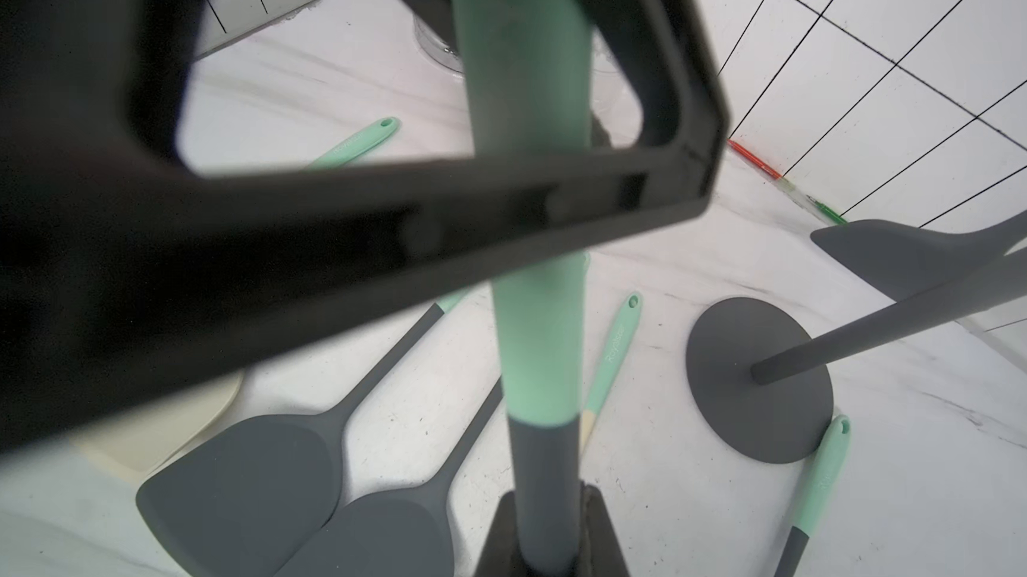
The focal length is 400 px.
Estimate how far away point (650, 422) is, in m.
0.332
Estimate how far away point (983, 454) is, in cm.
37.0
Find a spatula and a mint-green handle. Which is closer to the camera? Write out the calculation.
Spatula: pixel (951, 253), depth ≈ 22.0 cm
Mint-green handle: pixel (835, 441), depth ≈ 34.5 cm
Depths: 22.0 < 34.5
Answer: spatula
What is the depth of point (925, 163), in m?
0.391
